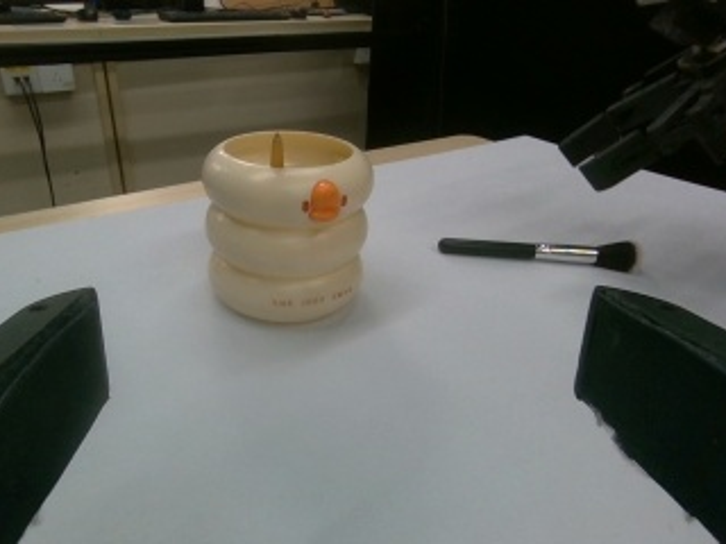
A gripper closing on the holder needs an opening of about 10 cm.
